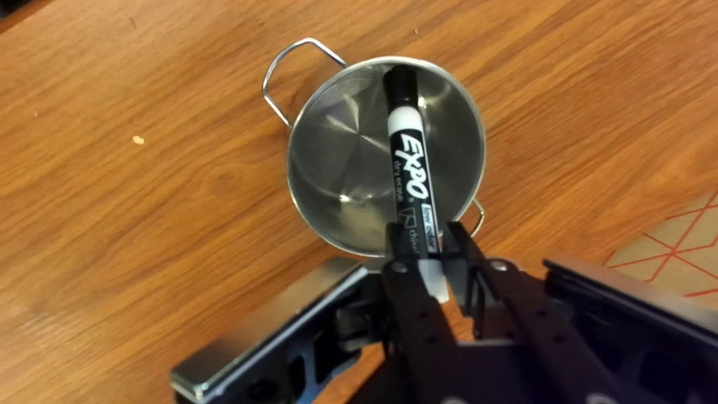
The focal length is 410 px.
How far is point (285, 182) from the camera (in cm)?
25.1
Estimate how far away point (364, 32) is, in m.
0.225
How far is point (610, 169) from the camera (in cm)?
30.2
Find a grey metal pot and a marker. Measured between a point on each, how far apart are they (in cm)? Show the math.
Grey metal pot: pixel (337, 155), depth ~ 23.0 cm
Marker: pixel (412, 189), depth ~ 17.7 cm
Gap across the image ~ 4.1 cm
Depth gap = 23.0 - 17.7 = 5.3 cm
Straight-line distance = sqrt(gap across the image**2 + depth gap**2) = sqrt(4.1**2 + 5.3**2) = 6.7 cm
